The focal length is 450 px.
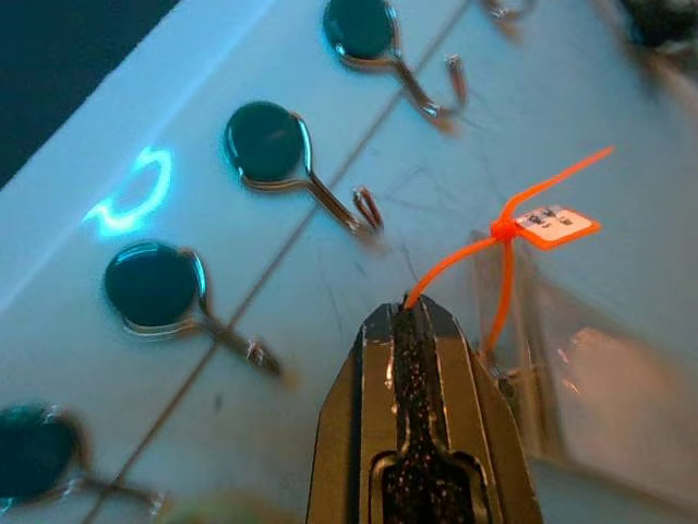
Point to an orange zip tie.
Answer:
(504, 235)

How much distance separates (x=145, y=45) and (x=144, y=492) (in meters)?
0.104

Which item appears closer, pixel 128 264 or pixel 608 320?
pixel 128 264

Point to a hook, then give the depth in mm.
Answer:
[316,187], 113 mm

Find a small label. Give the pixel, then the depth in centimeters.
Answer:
(557, 222), 9.8 centimeters

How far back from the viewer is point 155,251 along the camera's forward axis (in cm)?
10.0

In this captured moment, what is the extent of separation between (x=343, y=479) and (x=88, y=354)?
0.068m

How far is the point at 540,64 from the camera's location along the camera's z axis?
140mm

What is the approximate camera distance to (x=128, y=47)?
0.342 ft

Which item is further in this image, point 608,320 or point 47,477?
point 608,320

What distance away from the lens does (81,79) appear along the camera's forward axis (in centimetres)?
10.1

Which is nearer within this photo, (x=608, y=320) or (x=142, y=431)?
(x=142, y=431)

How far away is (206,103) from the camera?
0.356 ft

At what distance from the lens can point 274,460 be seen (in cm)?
10.8

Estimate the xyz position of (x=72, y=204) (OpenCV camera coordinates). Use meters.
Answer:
(-0.063, -0.012, 0.099)

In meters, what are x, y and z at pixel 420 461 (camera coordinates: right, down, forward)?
(0.010, 0.031, 0.067)

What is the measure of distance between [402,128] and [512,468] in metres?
0.091

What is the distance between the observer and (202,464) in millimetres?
103

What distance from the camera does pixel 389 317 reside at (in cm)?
9.3
